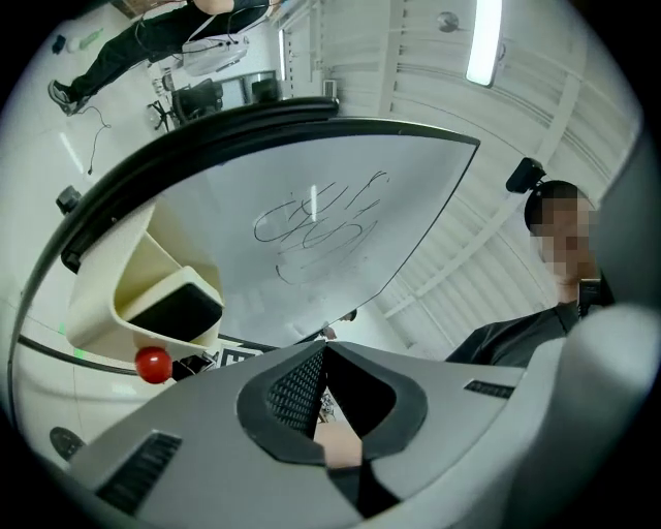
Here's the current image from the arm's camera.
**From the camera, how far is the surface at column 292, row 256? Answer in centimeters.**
28.2 cm

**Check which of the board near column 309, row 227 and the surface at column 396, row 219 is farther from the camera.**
The surface at column 396, row 219

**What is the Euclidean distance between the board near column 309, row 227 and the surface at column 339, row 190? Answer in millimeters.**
74 mm

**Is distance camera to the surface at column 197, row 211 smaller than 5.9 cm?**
Nope

